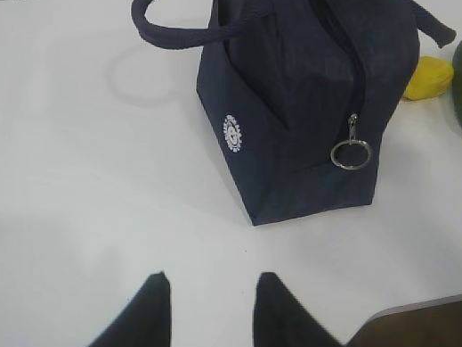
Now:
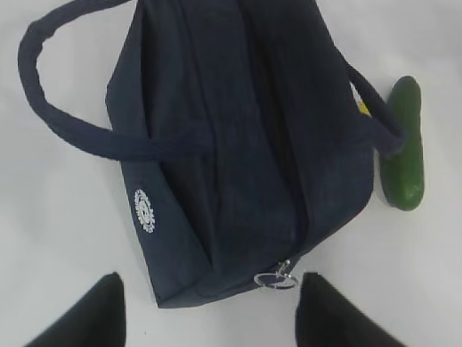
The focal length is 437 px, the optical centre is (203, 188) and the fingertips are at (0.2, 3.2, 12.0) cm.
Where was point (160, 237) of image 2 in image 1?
[246, 148]
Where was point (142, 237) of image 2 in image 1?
[232, 162]
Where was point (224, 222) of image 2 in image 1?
[289, 67]
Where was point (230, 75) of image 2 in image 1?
out of view
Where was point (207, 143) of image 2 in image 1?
[267, 7]
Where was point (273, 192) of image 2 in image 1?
[328, 45]
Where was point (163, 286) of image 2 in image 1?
[253, 200]
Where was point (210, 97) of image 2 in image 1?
out of view
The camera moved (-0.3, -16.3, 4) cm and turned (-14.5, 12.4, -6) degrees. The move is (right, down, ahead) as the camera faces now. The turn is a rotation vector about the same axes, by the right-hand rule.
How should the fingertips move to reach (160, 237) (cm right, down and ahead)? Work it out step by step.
In image 1: (246, 148)
Lens distortion: small
Corrected for the turn = (246, 148) rotated by (14.5, -12.4, 6) degrees = (161, 31)
Parallax in y = 31 − 237 = -206 px
Pixels from centre = 31 − 188 = -157 px
Depth = (focal length × move down − pixels from centre × move ahead) ÷ parallax = (437 × (-16.3) − (-157) × 4) ÷ (-206) = (-7123.1 − (-628)) ÷ (-206) = -6495.1 ÷ (-206) = 31.5 cm
Right of the camera = (x − centre x) × depth ÷ focal length = (160 − 203) × 31.5 ÷ 437 = -3.1 cm
Down from the camera = (y − centre y) × depth ÷ focal length = (237 − 188) × 31.5 ÷ 437 = 3.5 cm
From the fingertips = (right, down, depth) − fingertips = (-3.1, 3.5, 31.5) − (0.2, 3.2, 12.0) = (-3.3, 0.3, 19.5) cm
If I closed now, would that point be between the fingertips? no
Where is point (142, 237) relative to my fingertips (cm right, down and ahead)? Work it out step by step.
In image 1: (232, 162)
Lens distortion: small
Corrected for the turn = (232, 162) rotated by (14.5, -12.4, 6) degrees = (144, 44)
Parallax in y = 44 − 237 = -193 px
Pixels from centre = 44 − 188 = -144 px
Depth = (focal length × move down − pixels from centre × move ahead) ÷ parallax = (437 × (-16.3) − (-144) × 4) ÷ (-193) = (-7123.1 − (-576)) ÷ (-193) = -6547.1 ÷ (-193) = 33.9 cm
Right of the camera = (x − centre x) × depth ÷ focal length = (142 − 203) × 33.9 ÷ 437 = -4.7 cm
Down from the camera = (y − centre y) × depth ÷ focal length = (237 − 188) × 33.9 ÷ 437 = 3.8 cm
From the fingertips = (right, down, depth) − fingertips = (-4.7, 3.8, 33.9) − (0.2, 3.2, 12.0) = (-4.9, 0.6, 21.9) cm
If I closed now, would that point be between the fingertips? no
